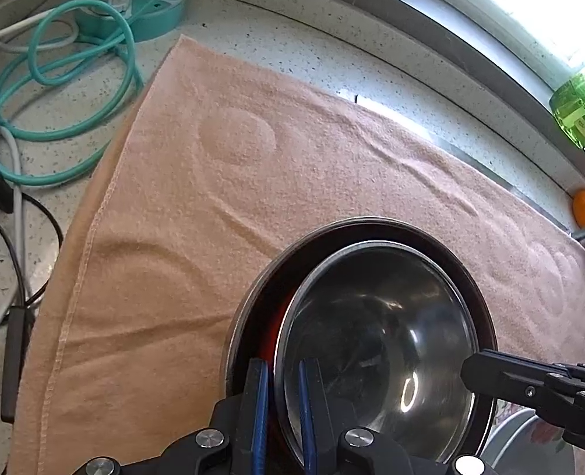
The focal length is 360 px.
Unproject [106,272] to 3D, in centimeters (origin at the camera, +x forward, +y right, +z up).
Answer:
(17.2, -9.9, -1.7)

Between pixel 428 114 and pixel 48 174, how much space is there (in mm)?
404

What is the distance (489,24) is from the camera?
418mm

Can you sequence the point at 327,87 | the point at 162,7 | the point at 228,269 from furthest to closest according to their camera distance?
1. the point at 327,87
2. the point at 162,7
3. the point at 228,269

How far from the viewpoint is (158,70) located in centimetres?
22.6

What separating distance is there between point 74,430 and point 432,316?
192 mm

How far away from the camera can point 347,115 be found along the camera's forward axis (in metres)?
0.29

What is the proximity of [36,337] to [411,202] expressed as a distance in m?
0.27

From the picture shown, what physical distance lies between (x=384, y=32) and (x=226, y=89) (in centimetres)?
24.2

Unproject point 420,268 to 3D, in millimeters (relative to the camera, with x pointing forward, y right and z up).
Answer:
(159, 60, -13)

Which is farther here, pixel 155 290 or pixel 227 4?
pixel 227 4

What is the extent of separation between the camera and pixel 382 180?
0.901ft

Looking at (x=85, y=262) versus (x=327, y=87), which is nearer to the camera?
(x=85, y=262)

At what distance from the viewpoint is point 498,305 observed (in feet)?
0.89

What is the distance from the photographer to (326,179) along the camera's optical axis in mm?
251

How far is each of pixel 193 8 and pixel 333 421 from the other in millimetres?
417

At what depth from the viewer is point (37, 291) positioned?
18.3 centimetres

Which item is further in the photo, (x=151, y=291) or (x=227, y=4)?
(x=227, y=4)

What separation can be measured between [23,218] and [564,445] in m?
0.46

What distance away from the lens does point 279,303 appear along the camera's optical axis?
0.413 feet

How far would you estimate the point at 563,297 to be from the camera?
0.33 meters

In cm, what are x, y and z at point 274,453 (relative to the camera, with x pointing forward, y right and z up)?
(11.3, -0.6, -7.8)

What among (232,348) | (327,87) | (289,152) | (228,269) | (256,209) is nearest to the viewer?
(232,348)
